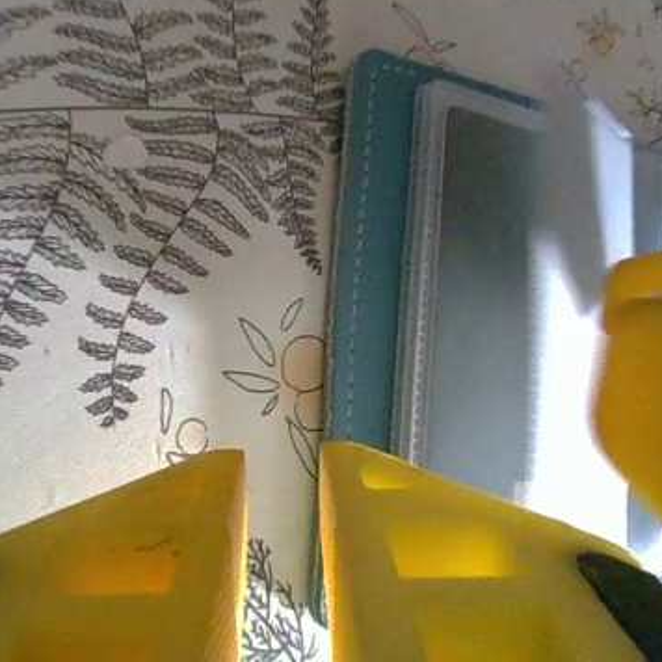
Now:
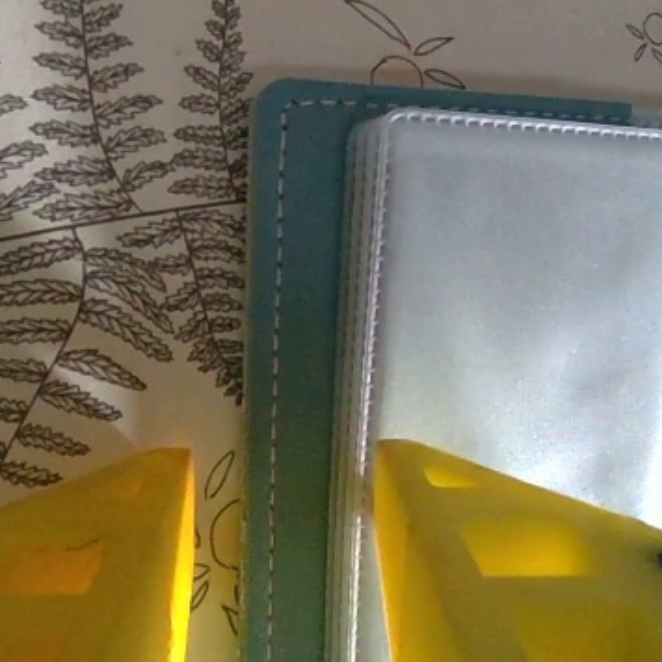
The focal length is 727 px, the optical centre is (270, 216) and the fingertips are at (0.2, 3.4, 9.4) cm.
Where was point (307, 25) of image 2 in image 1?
[368, 14]
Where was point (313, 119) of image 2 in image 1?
[390, 81]
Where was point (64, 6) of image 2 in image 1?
out of view
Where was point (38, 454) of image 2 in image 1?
[174, 269]
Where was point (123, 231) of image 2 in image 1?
[245, 122]
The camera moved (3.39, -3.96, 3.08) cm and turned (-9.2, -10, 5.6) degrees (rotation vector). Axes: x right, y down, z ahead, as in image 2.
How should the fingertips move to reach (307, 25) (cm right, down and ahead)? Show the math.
Match in image 1: (368, 14)
Lens distortion: small
Corrected for the turn = (368, 14) rotated by (9.2, 10, -5.6) degrees = (484, -146)
Parallax in x = 484 - 307 = 177 px
Pixels from centre = 484 - 270 = 214 px
Depth = (focal length * move right - pixels from centre * move ahead) / parallax = (727 * 3.39 - 214 * 3.08) / 177 = (2464.53 - 659.12) / 177 = 1805.41 / 177 = 10.2 cm
Right of the camera = (x - centre x) * depth / focal length = (307 - 270) * 10.2 / 727 = 0.5 cm
Down from the camera = (y - centre y) * depth / focal length = (25 - 216) * 10.2 / 727 = -2.7 cm
Offset = (right, down, depth) - fingertips = (0.5, -2.7, 10.2) - (0.2, 3.4, 9.4) = (0.3, -6.1, 0.8) cm
Between the fingers? no
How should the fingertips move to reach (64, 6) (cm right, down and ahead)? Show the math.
Match in image 1: out of view, so can't triangulate
Depth ~ 9.1 cm
Right of the camera = (x - centre x) * depth / focal length = (64 - 270) * 9.1 / 727 = -2.6 cm
Down from the camera = (y - centre y) * depth / focal length = (6 - 216) * 9.1 / 727 = -2.6 cm
Offset = (right, down, depth) - fingertips = (-2.6, -2.6, 9.1) - (0.2, 3.4, 9.4) = (-2.8, -6.0, -0.3) cm
Between the fingers? no
